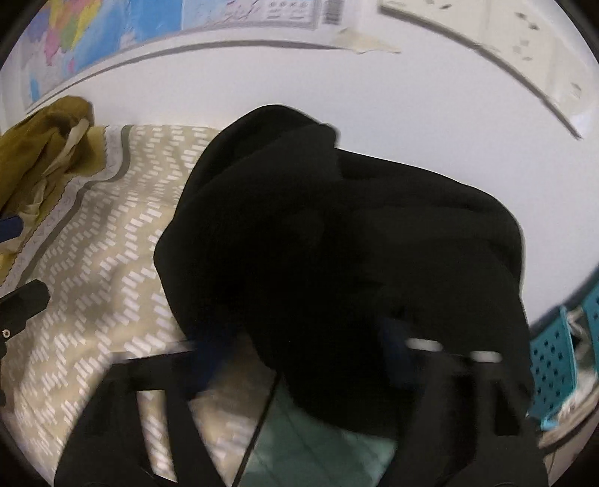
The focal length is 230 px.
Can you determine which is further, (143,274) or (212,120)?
(212,120)

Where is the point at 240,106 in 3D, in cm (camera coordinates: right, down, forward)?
(-6.8, -15.4, 22.2)

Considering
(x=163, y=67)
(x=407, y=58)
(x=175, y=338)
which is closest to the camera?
(x=175, y=338)

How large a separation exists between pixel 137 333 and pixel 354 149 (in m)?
0.253

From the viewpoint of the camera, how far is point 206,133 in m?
0.203

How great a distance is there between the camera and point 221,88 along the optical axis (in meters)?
0.211

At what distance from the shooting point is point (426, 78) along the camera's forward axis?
15.8 centimetres

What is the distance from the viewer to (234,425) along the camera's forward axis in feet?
0.303

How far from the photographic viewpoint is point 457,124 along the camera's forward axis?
179mm

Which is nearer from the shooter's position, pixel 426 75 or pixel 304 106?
pixel 426 75

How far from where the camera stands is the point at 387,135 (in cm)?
21.4

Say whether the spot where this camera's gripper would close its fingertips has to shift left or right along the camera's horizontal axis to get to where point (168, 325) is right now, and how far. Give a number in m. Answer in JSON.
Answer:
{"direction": "left", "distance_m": 0.082}

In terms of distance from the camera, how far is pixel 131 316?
115mm

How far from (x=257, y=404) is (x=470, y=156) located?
0.302 meters

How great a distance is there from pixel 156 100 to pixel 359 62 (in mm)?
263

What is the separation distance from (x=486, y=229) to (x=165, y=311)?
235 millimetres

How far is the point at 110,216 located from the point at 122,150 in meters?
0.133

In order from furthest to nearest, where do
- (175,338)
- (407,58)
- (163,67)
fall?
(163,67) → (407,58) → (175,338)

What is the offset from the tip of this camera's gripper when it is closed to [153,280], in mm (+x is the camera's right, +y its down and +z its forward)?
(-103, -10, 5)

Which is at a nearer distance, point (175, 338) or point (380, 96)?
point (175, 338)

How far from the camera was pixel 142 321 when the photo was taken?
115mm

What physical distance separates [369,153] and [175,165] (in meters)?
0.213

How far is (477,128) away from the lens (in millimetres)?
172

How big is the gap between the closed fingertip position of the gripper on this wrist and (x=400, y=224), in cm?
7.7

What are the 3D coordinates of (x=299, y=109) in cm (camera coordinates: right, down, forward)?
(-0.2, -14.1, 21.7)

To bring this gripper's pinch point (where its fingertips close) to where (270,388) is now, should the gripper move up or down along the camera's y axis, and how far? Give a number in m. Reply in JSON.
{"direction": "down", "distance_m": 0.043}

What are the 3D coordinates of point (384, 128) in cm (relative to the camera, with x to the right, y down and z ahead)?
(8.7, -11.9, 21.0)
